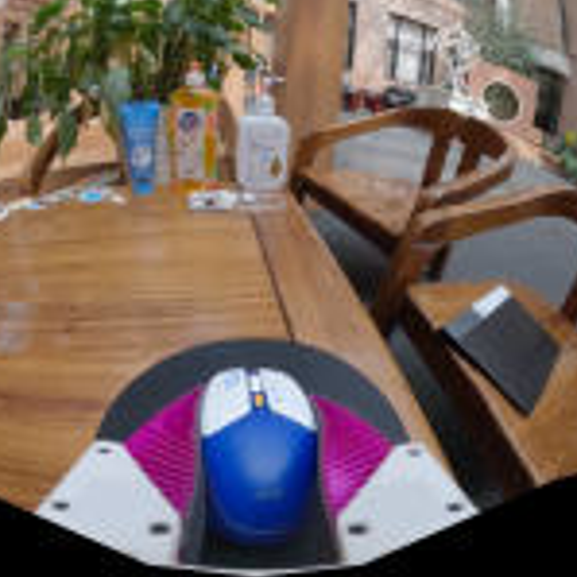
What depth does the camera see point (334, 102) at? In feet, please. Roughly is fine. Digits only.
5
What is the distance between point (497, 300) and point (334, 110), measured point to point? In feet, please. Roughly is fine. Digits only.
4
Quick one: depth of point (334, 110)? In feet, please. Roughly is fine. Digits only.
5
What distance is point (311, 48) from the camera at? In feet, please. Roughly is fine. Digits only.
4
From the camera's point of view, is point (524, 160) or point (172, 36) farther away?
point (524, 160)
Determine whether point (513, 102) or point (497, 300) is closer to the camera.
point (497, 300)
